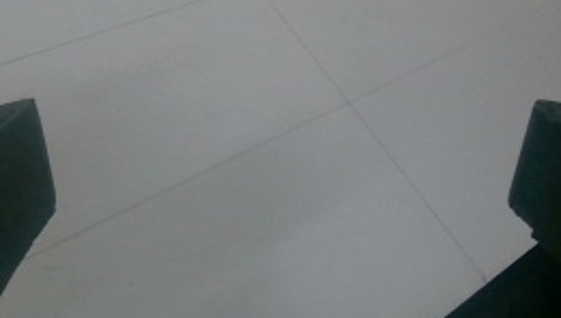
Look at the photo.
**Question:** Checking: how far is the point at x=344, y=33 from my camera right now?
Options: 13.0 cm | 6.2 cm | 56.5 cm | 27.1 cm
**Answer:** 27.1 cm

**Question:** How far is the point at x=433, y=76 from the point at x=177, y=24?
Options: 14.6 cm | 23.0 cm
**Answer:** 14.6 cm

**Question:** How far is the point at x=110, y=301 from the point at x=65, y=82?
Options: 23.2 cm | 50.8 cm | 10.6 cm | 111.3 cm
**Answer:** 10.6 cm

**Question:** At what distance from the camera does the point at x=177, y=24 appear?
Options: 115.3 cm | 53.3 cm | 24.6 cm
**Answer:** 24.6 cm

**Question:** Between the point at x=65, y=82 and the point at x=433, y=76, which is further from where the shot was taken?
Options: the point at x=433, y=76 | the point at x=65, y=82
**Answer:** the point at x=433, y=76

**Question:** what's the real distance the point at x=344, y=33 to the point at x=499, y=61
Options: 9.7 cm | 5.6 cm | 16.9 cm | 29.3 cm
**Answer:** 9.7 cm

